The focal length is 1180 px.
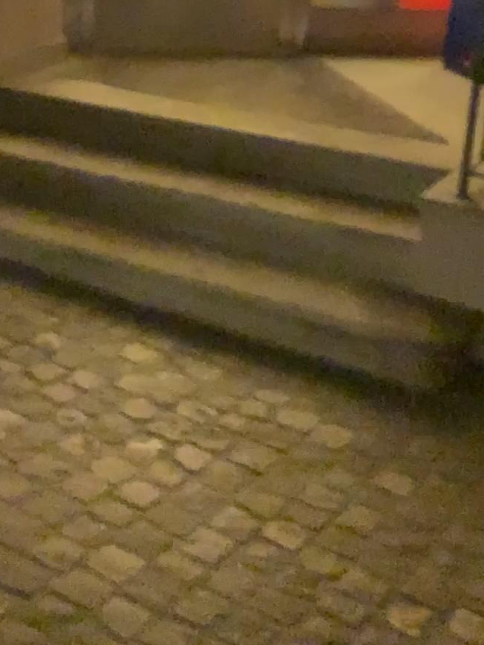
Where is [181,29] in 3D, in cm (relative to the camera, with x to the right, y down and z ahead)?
(-25, -120, 476)

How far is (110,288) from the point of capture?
3.25m

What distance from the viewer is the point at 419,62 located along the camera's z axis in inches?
189

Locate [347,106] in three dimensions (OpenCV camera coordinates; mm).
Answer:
(361, -734, 3994)

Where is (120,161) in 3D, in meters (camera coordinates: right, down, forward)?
(-0.38, -0.50, 3.67)

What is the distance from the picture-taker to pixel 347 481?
257 cm

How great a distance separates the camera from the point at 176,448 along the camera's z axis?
2.63 metres

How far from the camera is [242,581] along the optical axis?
2.24 meters

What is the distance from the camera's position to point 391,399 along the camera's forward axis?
9.59 feet

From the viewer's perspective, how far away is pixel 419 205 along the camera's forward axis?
10.4ft

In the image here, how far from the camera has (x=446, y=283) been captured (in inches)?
123

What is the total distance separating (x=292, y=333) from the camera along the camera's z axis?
3.05 meters
